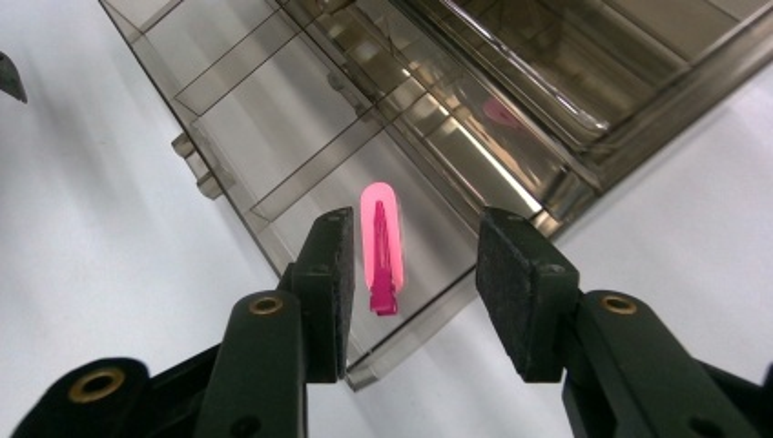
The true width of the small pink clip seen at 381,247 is 14 mm.
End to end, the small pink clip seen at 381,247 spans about 51 mm.
